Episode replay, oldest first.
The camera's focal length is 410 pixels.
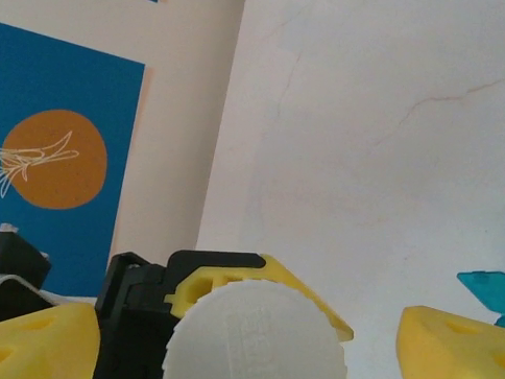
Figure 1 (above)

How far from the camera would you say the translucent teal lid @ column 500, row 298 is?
0.229 m
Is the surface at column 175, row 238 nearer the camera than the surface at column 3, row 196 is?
no
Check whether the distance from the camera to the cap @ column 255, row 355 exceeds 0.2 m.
no
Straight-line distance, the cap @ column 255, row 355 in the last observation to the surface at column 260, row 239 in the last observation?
0.440 m
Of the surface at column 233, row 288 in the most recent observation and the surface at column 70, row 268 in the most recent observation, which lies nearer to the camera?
the surface at column 233, row 288 in the most recent observation
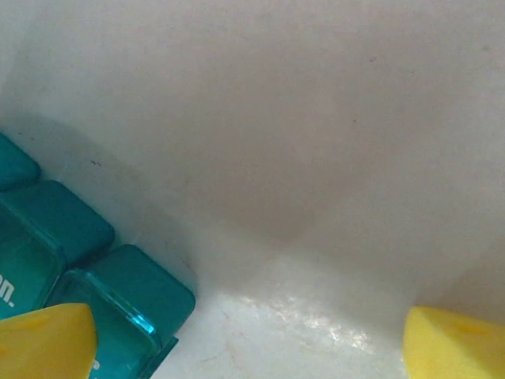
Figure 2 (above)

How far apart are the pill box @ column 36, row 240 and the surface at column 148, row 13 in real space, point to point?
0.060 m
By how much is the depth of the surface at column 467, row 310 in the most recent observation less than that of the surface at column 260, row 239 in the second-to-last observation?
0.439 m
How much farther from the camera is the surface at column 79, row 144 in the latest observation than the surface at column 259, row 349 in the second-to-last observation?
0.020 m
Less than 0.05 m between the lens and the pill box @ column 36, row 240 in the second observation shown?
no
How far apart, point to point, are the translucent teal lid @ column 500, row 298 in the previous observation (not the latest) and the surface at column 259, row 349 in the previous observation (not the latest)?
0.195 m
